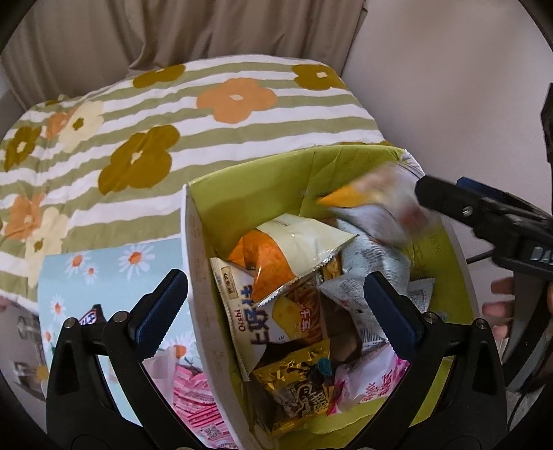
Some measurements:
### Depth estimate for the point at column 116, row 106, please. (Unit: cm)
63.2cm

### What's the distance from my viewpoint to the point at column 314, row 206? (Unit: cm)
26.4cm

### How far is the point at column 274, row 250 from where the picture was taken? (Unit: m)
0.177m

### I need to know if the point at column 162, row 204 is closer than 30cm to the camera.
no

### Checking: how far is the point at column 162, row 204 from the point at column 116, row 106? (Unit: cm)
60.1cm

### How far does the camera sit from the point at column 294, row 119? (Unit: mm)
674mm

